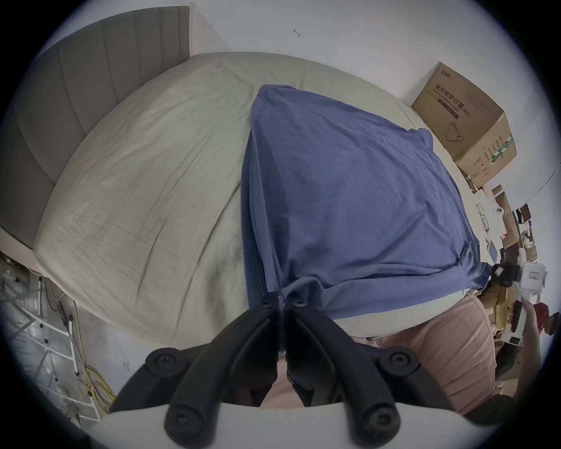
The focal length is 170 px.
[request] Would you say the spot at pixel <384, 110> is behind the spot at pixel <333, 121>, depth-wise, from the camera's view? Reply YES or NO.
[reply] YES
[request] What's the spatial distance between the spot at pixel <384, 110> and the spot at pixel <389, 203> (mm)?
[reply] 498 mm
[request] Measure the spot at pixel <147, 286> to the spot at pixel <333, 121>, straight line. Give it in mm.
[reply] 392 mm
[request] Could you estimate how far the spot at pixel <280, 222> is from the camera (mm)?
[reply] 176 mm
